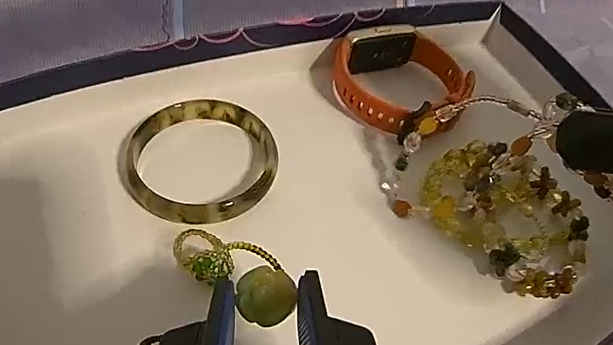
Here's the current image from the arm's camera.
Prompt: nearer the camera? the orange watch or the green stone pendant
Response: It's the green stone pendant.

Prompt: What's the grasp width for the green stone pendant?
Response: roughly 1.7 centimeters

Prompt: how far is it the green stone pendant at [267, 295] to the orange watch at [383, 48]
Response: Straight line: 15.4 centimeters.

